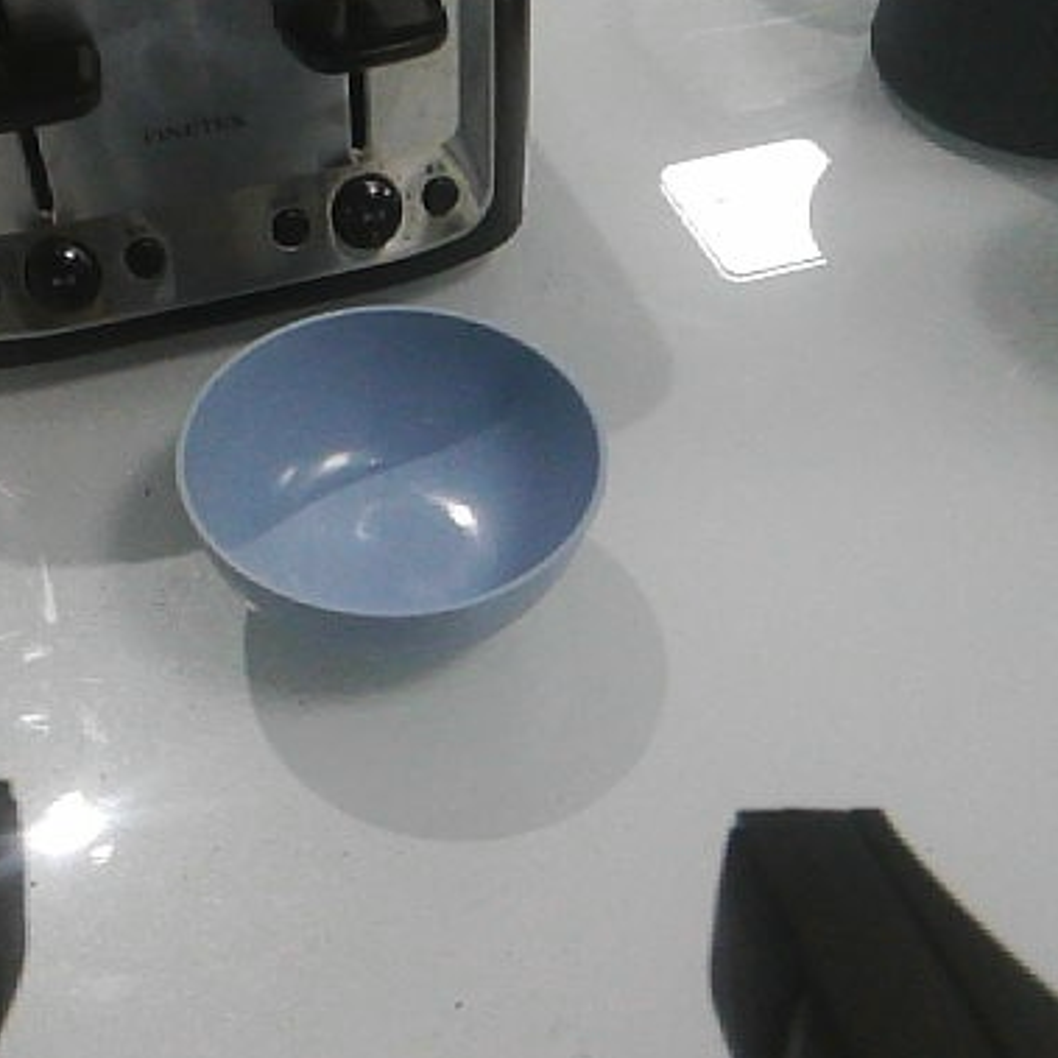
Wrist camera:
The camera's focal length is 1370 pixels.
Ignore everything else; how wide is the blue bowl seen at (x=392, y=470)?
5.2 inches
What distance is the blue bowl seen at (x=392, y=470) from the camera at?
19.3 inches
